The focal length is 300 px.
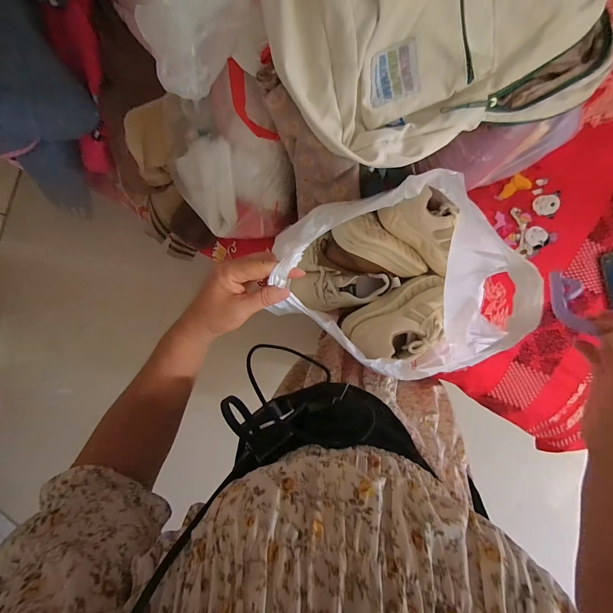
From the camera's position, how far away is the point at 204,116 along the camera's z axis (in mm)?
625

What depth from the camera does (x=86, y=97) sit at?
2.005 feet

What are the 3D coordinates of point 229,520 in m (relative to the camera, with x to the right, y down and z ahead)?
(-0.051, 0.142, 0.201)

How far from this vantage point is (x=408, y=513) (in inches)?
8.10

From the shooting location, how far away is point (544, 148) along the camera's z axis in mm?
535

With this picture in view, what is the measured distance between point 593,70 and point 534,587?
58.4 centimetres

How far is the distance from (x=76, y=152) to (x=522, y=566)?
3.141ft

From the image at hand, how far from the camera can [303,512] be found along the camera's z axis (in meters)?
0.204

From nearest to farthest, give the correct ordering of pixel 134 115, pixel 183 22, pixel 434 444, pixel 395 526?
pixel 395 526, pixel 183 22, pixel 434 444, pixel 134 115

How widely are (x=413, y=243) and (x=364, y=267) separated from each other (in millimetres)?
106

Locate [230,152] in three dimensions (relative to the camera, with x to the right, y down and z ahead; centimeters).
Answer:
(-14.8, -30.2, 59.0)

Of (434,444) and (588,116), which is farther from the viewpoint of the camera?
(588,116)

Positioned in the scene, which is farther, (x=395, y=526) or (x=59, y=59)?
(x=59, y=59)

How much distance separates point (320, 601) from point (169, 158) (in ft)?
2.507

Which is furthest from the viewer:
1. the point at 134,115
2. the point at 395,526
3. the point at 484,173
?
the point at 134,115

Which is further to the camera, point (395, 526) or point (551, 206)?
point (551, 206)

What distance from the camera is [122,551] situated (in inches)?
8.77

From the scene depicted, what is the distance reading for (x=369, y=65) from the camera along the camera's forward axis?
0.371m

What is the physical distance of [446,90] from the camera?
0.399m

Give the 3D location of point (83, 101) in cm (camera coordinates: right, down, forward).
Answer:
(-45.4, -41.7, 61.5)

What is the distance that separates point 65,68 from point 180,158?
244mm

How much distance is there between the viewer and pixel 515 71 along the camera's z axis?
39.4 centimetres

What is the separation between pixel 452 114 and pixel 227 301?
389mm
